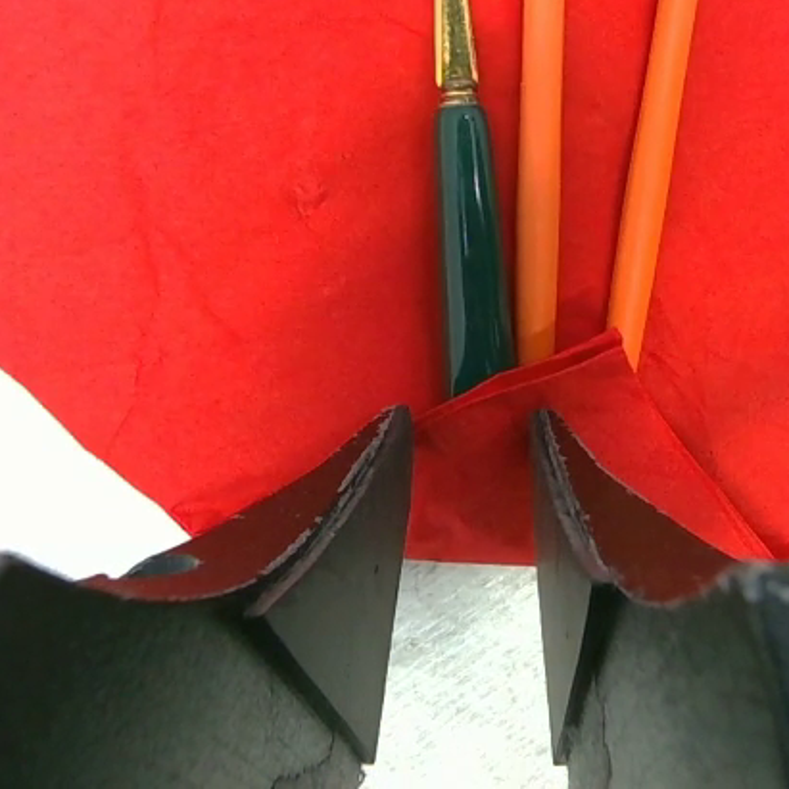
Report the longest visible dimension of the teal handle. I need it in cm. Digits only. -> 5
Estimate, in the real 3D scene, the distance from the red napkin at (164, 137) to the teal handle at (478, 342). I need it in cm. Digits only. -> 7
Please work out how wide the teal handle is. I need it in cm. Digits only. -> 1
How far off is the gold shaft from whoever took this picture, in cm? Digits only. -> 14
